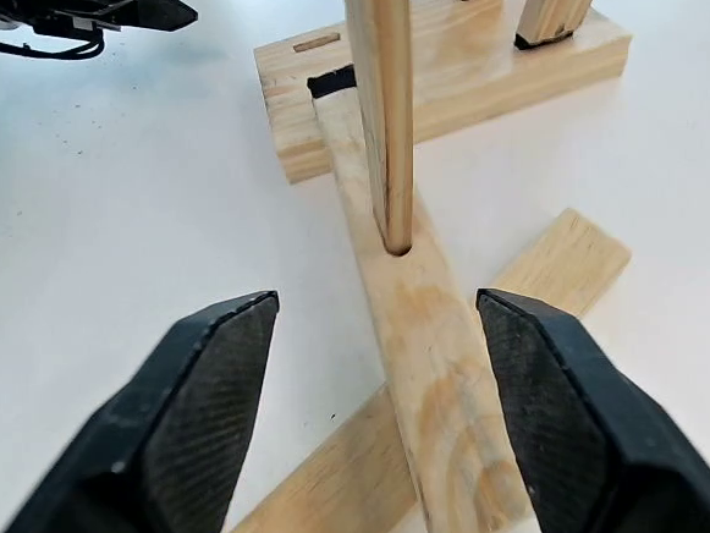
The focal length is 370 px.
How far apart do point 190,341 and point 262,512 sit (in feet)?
0.297

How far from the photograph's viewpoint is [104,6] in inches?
11.68

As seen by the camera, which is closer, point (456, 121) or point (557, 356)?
point (557, 356)

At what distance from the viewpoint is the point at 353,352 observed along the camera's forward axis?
0.561ft

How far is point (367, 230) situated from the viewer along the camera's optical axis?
0.165m

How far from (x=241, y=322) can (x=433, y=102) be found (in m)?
0.207

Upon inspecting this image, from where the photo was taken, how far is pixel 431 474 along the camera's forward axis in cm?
10.8

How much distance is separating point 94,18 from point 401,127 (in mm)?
322

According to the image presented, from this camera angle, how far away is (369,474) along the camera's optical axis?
0.124 meters

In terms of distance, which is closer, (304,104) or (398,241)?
(398,241)

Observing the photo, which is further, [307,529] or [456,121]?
[456,121]

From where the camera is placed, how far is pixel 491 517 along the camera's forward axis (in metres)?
0.098

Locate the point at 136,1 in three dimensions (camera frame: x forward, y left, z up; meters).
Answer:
(0.303, 0.168, 0.203)

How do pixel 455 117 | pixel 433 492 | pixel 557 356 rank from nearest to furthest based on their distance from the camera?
pixel 557 356 → pixel 433 492 → pixel 455 117

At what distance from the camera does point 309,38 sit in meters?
0.301

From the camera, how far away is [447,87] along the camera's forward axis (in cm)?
24.1

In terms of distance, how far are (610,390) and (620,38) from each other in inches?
11.34

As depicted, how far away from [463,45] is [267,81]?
141 millimetres

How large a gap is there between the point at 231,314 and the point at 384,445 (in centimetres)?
8.2

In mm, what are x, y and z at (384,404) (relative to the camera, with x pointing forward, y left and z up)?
(138, -11, -52)

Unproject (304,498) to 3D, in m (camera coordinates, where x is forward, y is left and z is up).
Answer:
(0.124, 0.017, -0.079)

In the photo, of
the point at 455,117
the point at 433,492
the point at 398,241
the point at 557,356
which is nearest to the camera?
the point at 557,356

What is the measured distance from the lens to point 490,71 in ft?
0.798
